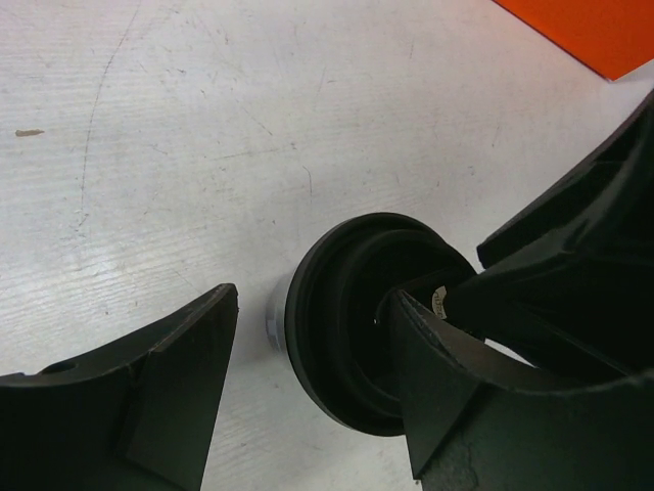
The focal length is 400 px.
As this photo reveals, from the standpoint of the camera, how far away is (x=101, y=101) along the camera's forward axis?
225 millimetres

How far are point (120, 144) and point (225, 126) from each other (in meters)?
0.062

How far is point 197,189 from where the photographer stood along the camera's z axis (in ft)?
0.780

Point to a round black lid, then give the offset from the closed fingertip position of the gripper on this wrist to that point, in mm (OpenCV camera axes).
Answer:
(347, 317), offset (13, 7, -3)

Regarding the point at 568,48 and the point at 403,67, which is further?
the point at 568,48

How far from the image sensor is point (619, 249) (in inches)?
3.55

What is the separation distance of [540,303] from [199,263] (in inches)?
6.98

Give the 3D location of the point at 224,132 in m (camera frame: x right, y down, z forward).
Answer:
(-0.063, -0.073, 0.249)

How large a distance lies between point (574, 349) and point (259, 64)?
242 mm

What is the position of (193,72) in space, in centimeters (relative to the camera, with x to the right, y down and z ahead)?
(-8.1, -11.0, 24.8)

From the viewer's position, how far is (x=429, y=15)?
0.328 meters

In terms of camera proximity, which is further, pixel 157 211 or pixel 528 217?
pixel 157 211

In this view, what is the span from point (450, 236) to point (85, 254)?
0.785 feet

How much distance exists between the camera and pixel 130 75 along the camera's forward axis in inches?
9.18

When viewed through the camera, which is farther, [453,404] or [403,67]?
[403,67]

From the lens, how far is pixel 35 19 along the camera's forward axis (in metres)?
0.219

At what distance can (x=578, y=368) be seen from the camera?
0.121 meters

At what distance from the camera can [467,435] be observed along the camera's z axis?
0.066 m
